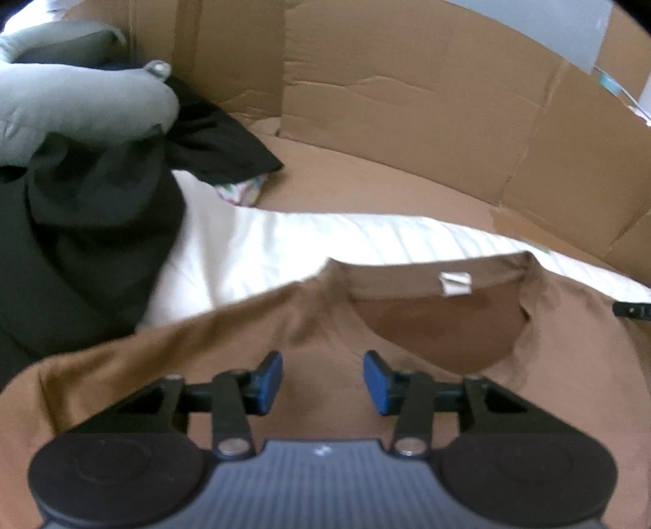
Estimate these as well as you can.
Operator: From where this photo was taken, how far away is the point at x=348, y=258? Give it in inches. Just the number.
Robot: 9.3
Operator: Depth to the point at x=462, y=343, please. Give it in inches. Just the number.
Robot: 8.1
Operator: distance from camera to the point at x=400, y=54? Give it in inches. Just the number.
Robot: 9.9
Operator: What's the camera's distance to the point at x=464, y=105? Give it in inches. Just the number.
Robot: 10.7
